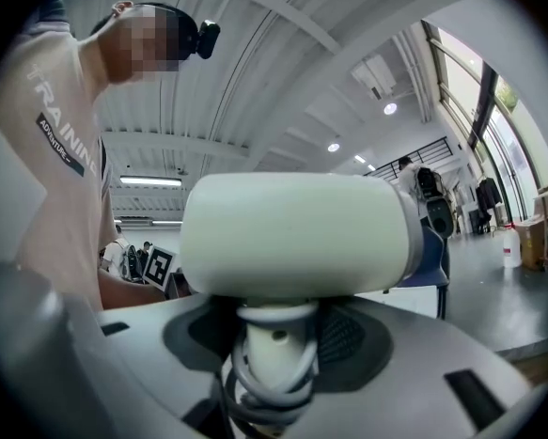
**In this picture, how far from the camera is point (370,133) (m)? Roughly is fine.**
~4.9 m

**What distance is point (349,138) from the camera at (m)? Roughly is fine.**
~5.8 m

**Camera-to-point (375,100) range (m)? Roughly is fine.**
~3.6 m

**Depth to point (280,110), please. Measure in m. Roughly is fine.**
~1.5 m

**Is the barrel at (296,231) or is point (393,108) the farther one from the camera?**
point (393,108)

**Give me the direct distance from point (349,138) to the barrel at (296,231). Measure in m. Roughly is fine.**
~7.8 m

